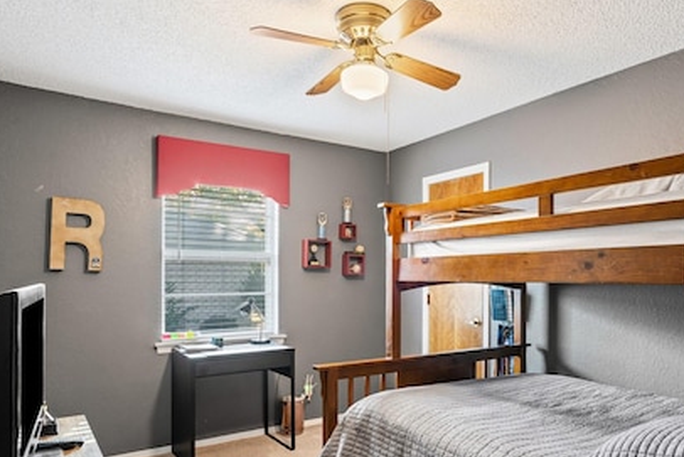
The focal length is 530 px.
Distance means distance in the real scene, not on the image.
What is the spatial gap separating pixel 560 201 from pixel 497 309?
0.88 meters

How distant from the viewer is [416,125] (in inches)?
159

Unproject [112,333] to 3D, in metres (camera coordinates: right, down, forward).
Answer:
(-1.48, 0.69, 3.53)

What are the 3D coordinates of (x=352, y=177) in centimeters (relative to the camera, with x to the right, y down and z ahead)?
(10, -42, 458)

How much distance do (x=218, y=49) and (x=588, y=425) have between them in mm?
2428

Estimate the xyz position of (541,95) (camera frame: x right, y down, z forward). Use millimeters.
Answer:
(1261, -830, 3358)

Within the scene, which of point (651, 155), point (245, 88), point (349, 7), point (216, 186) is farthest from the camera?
point (216, 186)

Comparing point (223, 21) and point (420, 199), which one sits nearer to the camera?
point (223, 21)

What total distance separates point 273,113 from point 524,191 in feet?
6.93

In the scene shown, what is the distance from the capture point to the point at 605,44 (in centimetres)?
262

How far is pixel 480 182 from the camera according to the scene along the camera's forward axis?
3.83m

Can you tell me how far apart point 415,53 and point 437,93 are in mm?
593

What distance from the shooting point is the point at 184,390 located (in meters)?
3.44

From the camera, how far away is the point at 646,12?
7.55 ft

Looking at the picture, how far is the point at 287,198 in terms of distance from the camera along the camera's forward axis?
13.8 feet

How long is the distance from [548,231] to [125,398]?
2.89m

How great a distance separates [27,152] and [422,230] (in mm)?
2409

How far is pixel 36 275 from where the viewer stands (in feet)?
11.0

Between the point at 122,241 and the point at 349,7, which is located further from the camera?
the point at 122,241

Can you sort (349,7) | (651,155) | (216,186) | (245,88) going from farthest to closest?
(216,186) > (245,88) > (651,155) > (349,7)

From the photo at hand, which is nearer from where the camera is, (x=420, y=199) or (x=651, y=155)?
(x=651, y=155)

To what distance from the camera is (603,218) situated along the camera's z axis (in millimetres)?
1813

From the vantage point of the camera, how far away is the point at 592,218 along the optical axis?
185 cm
